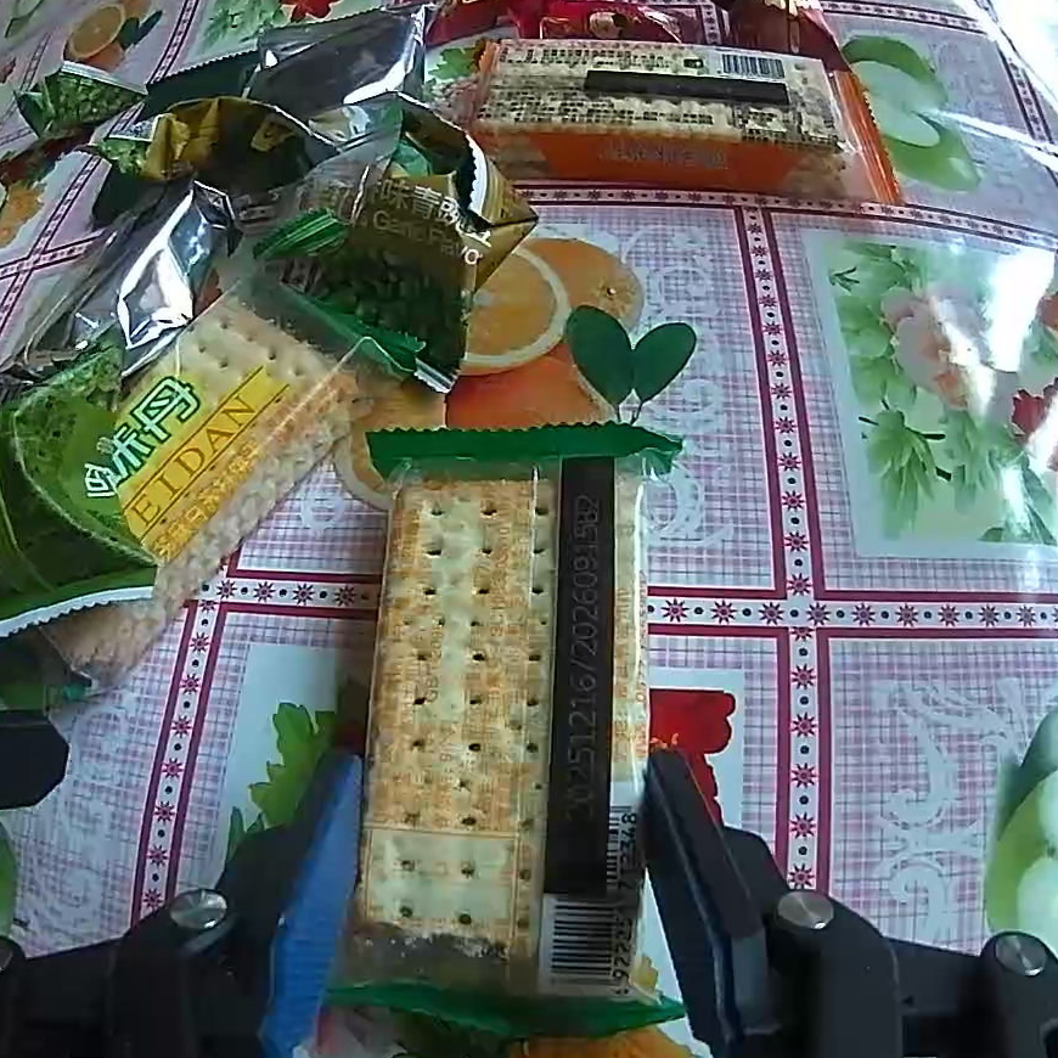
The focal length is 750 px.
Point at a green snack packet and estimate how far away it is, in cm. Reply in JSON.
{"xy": [499, 911], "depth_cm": 10.2}
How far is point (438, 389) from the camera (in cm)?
16.2
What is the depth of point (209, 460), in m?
0.141
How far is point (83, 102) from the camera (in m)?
0.232
